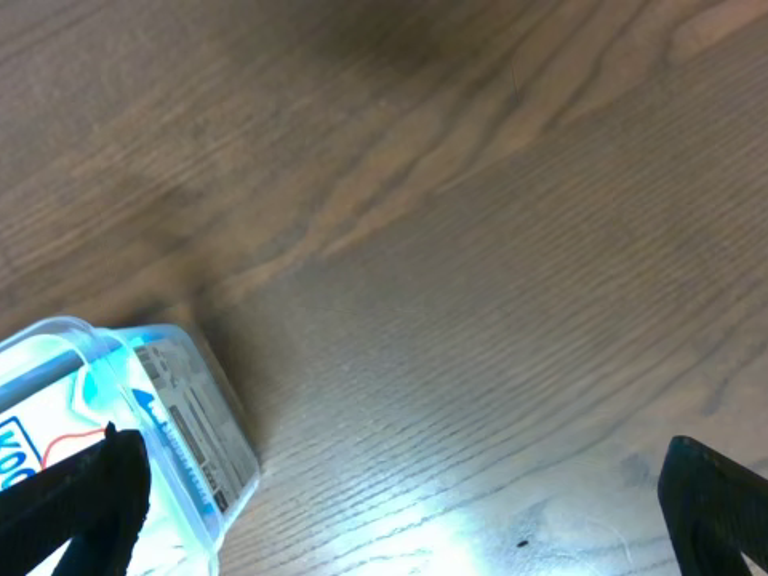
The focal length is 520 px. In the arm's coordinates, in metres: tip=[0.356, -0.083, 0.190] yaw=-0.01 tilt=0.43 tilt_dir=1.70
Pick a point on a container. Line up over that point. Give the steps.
Container: at (18, 408)
Where the gripper would land: (428, 348)
Error right in the image ≈ -0.221 m
Error up in the image ≈ -0.033 m
Image right, in the arm's axes = (cos(yaw), sin(yaw)) = (cos(-0.01), sin(-0.01)) = (1.000, -0.010)
Image up, in the arm's axes = (-sin(yaw), cos(yaw)) = (0.010, 1.000)
Move = error right · image right + error up · image up = -0.221 · (1.000, -0.010) + (-0.033) · (0.010, 1.000) = (-0.221, -0.031) m
Target = tip + move = (0.356, -0.083) + (-0.221, -0.031) = (0.135, -0.114) m
Length of the move = √((-0.221)² + (-0.031)²) = 0.223 m
Lined up already (within 0.02 m)? 0.223 ≥ 0.02, so no
